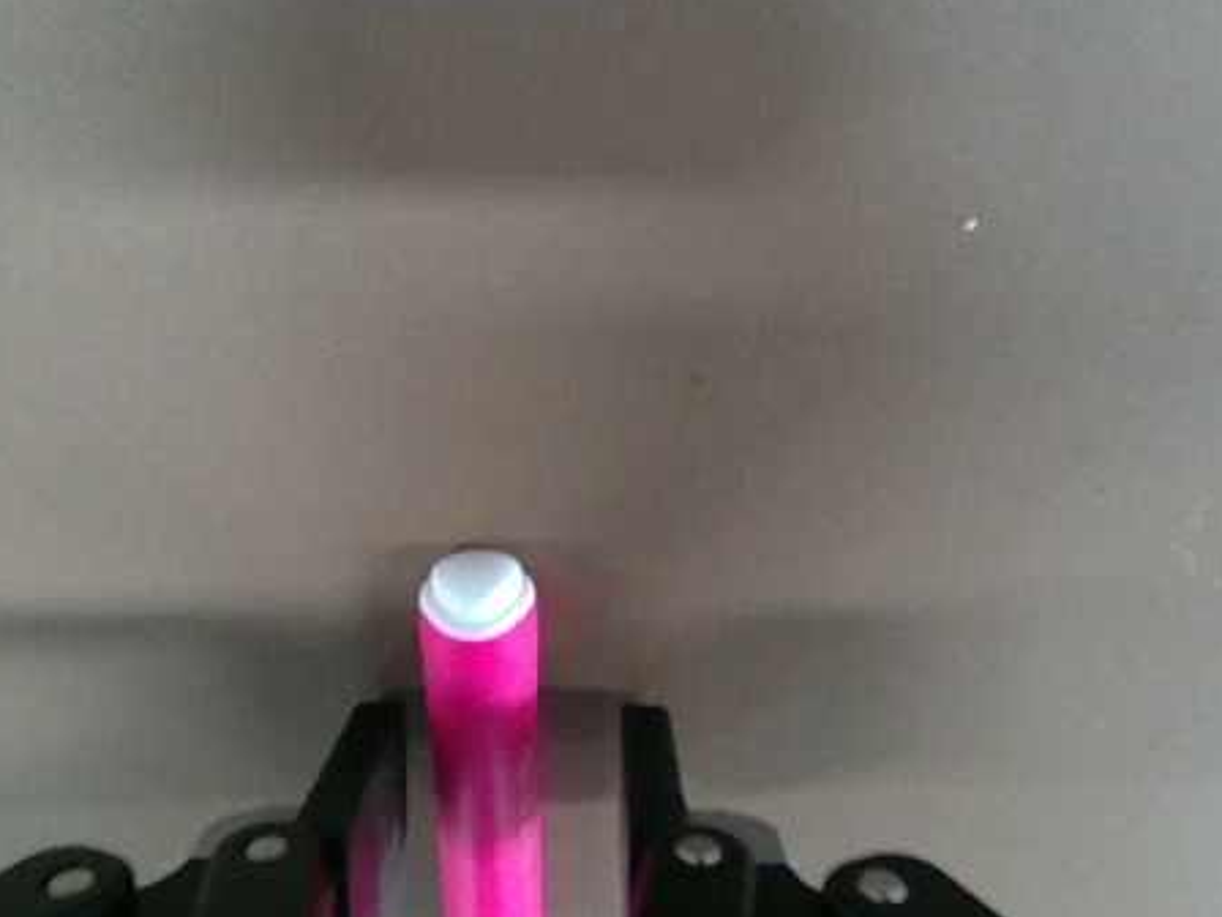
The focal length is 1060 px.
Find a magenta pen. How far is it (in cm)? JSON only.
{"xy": [475, 604], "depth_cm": 13.6}
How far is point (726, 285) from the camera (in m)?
0.13
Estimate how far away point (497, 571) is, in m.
0.14
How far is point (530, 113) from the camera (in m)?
0.12
